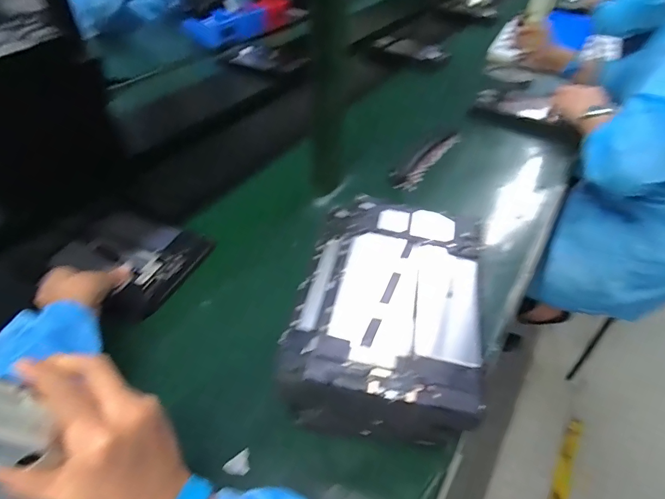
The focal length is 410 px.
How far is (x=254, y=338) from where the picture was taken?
49.2 centimetres

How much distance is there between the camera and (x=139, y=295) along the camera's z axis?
549 millimetres

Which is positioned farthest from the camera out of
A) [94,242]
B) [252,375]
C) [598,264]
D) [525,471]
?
[525,471]

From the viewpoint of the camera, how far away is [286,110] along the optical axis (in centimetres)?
101.6

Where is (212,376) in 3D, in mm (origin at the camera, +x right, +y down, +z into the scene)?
(-129, 137, 445)

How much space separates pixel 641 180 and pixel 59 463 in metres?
0.786

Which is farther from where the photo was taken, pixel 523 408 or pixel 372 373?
pixel 523 408

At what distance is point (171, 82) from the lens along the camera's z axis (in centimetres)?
111.2

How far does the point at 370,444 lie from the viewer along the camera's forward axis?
0.409m

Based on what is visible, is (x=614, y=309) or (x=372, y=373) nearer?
(x=372, y=373)

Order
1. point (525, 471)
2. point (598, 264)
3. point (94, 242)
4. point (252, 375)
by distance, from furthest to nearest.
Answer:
1. point (525, 471)
2. point (598, 264)
3. point (94, 242)
4. point (252, 375)

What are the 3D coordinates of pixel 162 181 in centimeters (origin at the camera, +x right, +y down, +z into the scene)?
(-38.4, -15.5, 93.5)

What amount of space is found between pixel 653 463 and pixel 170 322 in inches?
58.07

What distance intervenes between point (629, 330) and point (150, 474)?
5.246ft

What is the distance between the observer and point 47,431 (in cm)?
23.8

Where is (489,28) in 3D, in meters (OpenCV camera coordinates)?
(0.622, -0.877, 1.611)

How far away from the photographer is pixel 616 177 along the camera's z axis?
0.642 m

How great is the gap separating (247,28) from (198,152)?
553 mm

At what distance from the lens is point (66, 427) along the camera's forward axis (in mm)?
245

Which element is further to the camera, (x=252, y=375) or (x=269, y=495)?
(x=252, y=375)

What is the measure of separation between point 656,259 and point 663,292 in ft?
0.356

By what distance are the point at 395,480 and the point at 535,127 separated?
0.840 meters

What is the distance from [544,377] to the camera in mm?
1228
